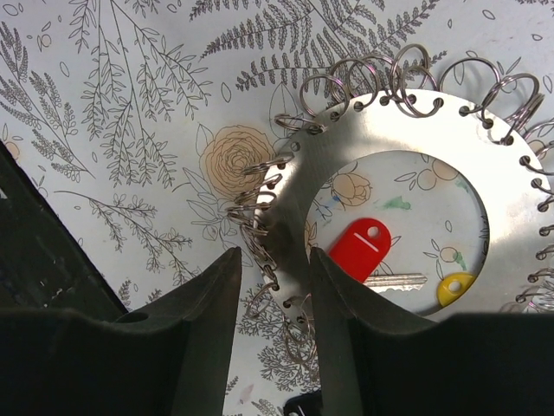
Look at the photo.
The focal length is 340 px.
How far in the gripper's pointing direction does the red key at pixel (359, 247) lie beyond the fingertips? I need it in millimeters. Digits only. 14
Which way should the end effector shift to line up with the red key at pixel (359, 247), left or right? right
